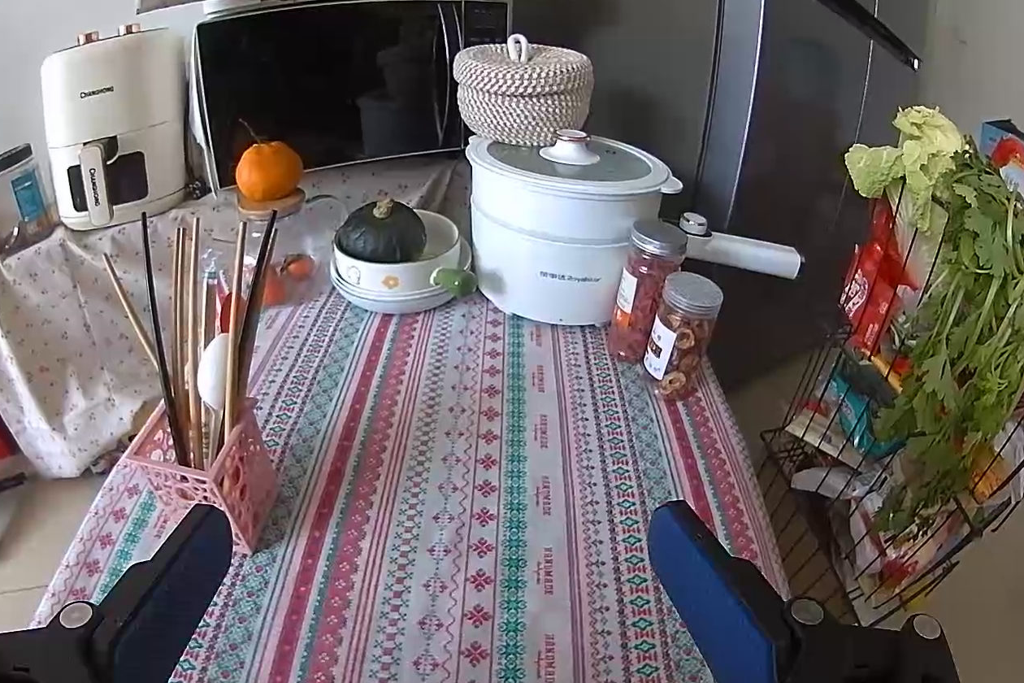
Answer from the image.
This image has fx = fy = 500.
**Tell me the distance from the viewpoint to the microwave. (in inches) Round it.**
23 inches, roughly.

**Which has the larger depth value, the white electric pot or the chopsticks?**
It would be the white electric pot.

**I'd like to know the width of the dark squash. (in inches) Round it.**
Around 4 inches, I'd say.

**Which one is less deep in the scene, the basket or the dark squash?**
The basket, by the look of it.

